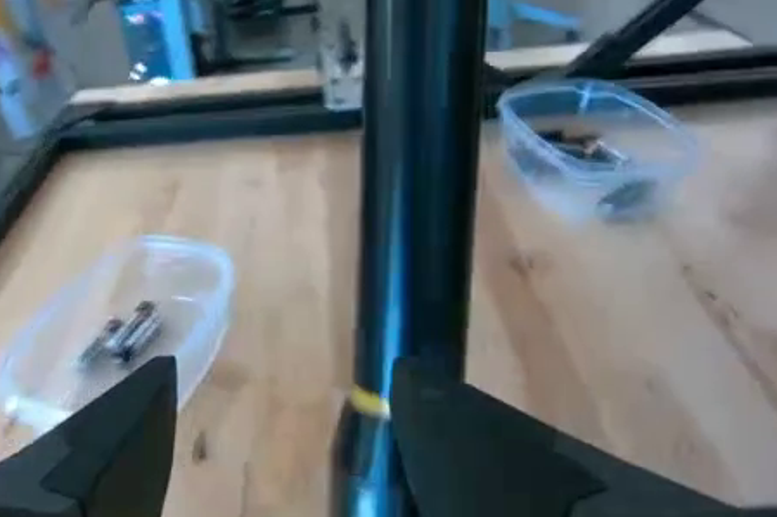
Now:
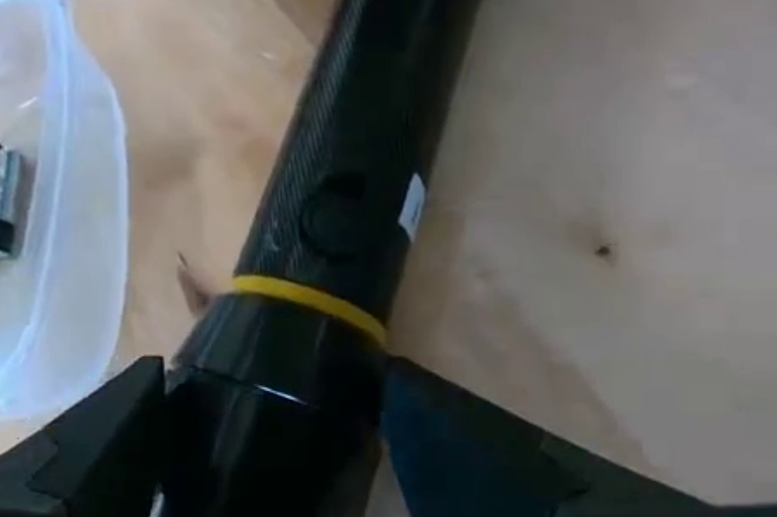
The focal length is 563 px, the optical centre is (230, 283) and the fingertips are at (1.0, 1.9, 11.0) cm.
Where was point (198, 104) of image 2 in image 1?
[265, 361]
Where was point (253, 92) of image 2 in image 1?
[291, 374]
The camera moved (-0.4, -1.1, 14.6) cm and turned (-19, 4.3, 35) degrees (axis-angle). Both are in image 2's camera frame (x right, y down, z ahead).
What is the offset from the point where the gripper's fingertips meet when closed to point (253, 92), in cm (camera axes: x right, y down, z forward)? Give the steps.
Same point in image 1: (291, 374)
Lens distortion: small
Without the rotation = (291, 374) rotated by (19, -4.3, -35) degrees = (236, 158)
Disparity in y = 158 − 92 = 66 px
Pixels from centre = 158 − 283 = -125 px
Depth = (focal length × move down − pixels from centre × move ahead) / disparity = (563 × (-1.1) − (-125) × 14.6) / 66 = (-619.3 − (-1825)) / 66 = 1205.7 / 66 = 18.3 cm
Right of the camera = (x − centre x) × depth / focal length = (253 − 230) × 18.3 / 563 = 0.7 cm
Down from the camera = (y − centre y) × depth / focal length = (92 − 283) × 18.3 / 563 = -6.2 cm
From the fingertips = (right, down, depth) − fingertips = (0.7, -6.2, 18.3) − (1.0, 1.9, 11.0) = (-0.3, -8.1, 7.3) cm
Would the fingertips close on that exact spot? no
